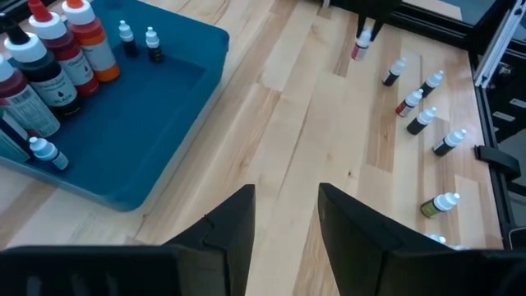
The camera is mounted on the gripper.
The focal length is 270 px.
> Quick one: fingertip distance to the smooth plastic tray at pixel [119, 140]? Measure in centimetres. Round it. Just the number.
28
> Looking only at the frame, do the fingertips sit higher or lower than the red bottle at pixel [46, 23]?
lower
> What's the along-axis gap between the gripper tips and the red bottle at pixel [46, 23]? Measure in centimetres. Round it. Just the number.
19
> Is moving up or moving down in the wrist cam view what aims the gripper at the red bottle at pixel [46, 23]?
up
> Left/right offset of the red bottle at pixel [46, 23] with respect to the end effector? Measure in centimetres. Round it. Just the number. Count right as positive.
-23
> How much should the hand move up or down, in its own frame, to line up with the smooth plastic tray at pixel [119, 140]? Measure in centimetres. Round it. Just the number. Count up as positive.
-4
